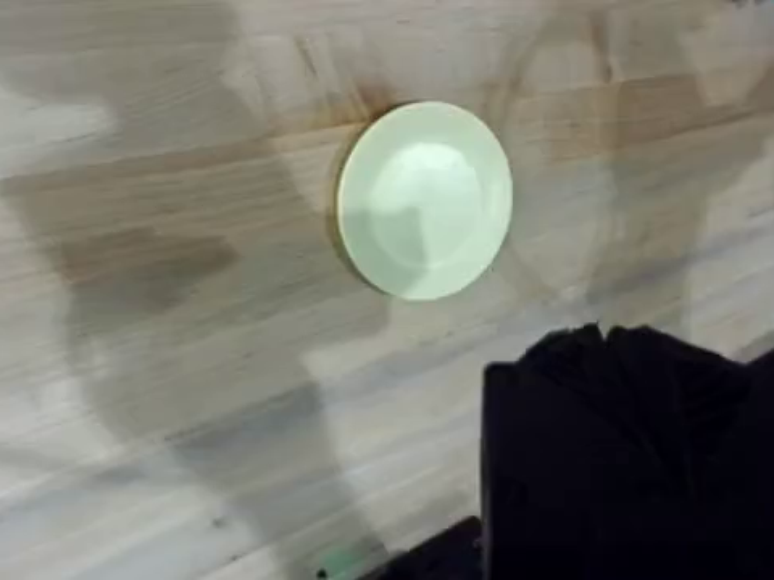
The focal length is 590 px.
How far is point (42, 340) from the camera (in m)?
0.263
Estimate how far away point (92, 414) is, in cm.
28.2
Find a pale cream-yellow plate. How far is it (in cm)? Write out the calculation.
Location: (426, 200)
Endpoints: (405, 300), (438, 101)
Apparent span = sqrt((438 - 405)^2 + (300 - 101)^2) = 202 px
Physical span ≈ 11.7 cm
Distance from the camera = focal length * physical span / apparent span = 590 * 11.7 / 202 = 34.2 cm
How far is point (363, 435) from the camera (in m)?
0.368
